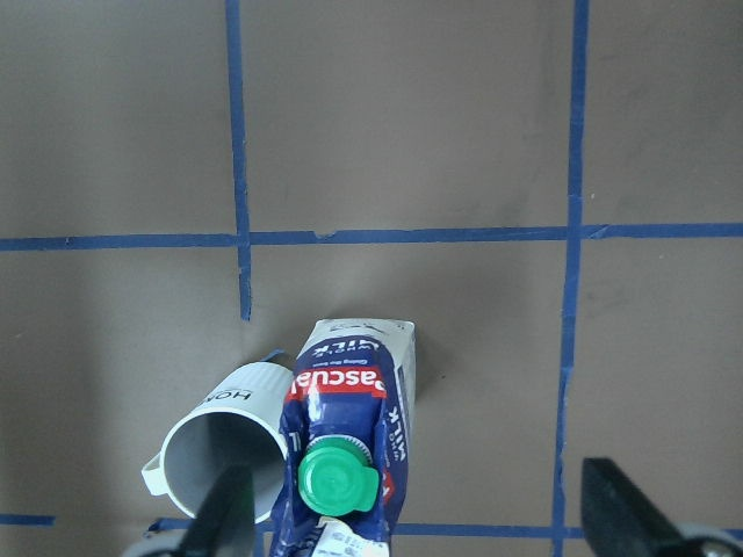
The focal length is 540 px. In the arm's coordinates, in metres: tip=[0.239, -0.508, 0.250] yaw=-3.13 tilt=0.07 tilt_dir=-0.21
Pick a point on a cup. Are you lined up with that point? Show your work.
Cup: at (230, 428)
Where the gripper would land: (412, 322)
Error right in the picture: about -0.143 m
Error up in the picture: about -0.080 m
Picture right, in the arm's axes = (cos(yaw), sin(yaw)) = (cos(-3.13), sin(-3.13)) = (-1.000, -0.012)
Picture up, in the arm's axes = (-sin(yaw), cos(yaw)) = (0.012, -1.000)
Move = error right * picture right + error up * picture up = -0.143 * (-1.000, -0.012) + (-0.080) * (0.012, -1.000) = (0.142, 0.082) m
Target = tip + move = (0.239, -0.508) + (0.142, 0.082) = (0.381, -0.426) m
Length of the move = sqrt(0.142^2 + 0.082^2) = 0.164 m
Lined up (within 0.02 m)? 0.164 >= 0.02, so no
